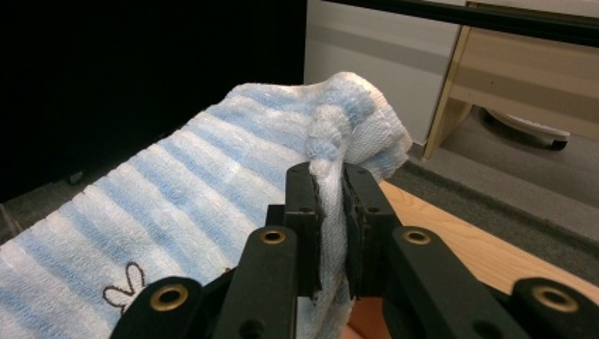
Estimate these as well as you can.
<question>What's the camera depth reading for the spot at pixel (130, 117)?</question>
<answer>1.27 m.</answer>
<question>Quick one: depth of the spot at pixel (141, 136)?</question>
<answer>1.35 m.</answer>
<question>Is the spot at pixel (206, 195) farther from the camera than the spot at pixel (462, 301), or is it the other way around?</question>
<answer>The spot at pixel (206, 195).</answer>
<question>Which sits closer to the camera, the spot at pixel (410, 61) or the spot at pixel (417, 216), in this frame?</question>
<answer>The spot at pixel (417, 216).</answer>
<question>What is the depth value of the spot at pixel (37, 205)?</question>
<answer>1.24 m.</answer>
